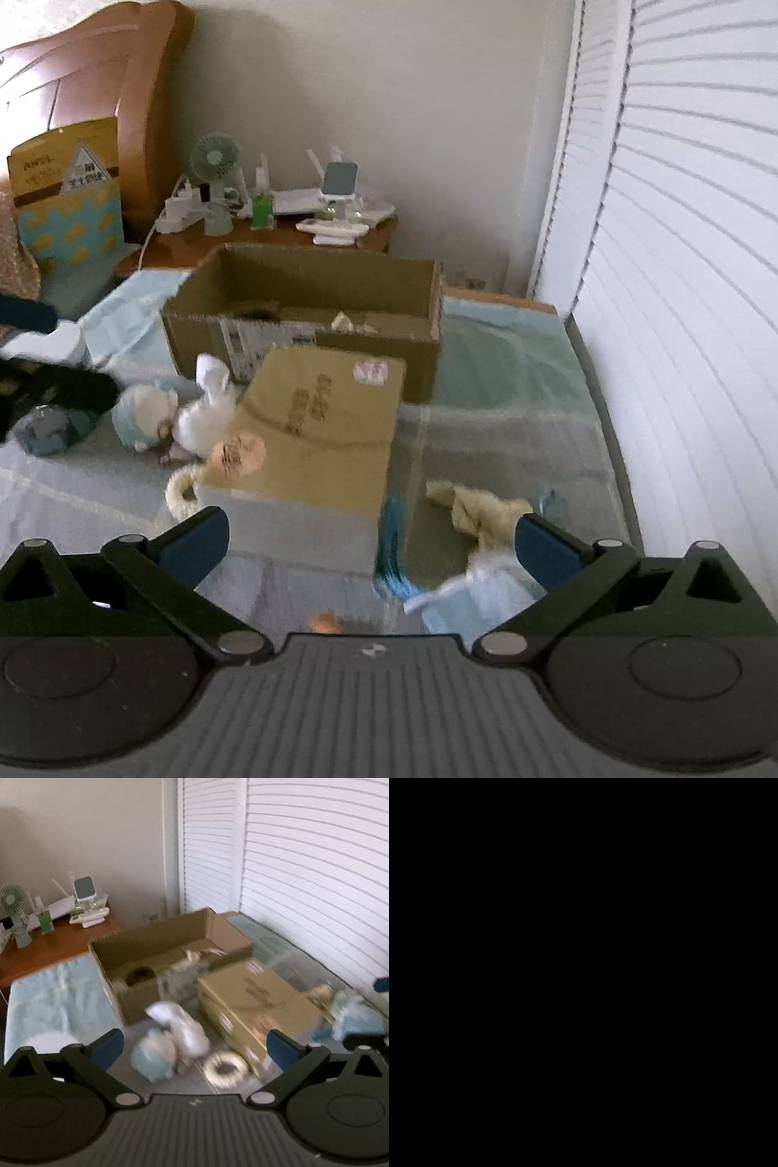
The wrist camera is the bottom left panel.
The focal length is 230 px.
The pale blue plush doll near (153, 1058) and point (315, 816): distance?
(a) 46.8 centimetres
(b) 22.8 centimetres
a
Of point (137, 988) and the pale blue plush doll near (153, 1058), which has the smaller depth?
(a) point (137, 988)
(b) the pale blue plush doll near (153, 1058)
b
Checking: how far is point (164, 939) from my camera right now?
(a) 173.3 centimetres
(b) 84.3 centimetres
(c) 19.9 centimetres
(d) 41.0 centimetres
d
